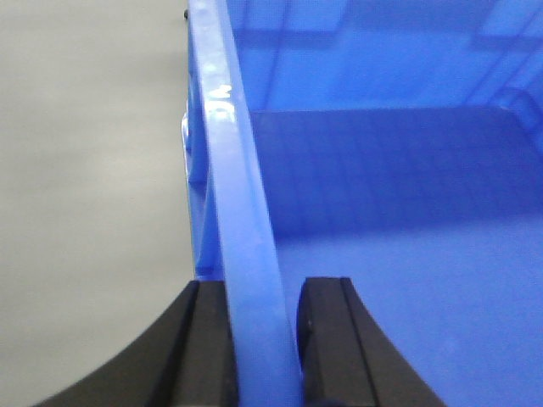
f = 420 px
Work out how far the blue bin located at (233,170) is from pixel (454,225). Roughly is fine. 275 millimetres or so.
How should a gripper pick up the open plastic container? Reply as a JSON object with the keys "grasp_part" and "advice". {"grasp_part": "rim", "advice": "Close one finger on each side of the rim, grip firmly, and lift slowly while keeping it level."}
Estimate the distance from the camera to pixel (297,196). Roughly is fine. 320 millimetres, roughly.
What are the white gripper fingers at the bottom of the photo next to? The gripper fingers are black, not white, and they are on either side of the container's rim.
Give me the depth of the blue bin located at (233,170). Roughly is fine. The blue bin located at (233,170) sits about 111 millimetres away.
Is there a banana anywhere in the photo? No, there isn't one.
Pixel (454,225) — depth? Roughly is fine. Maybe 332 millimetres.
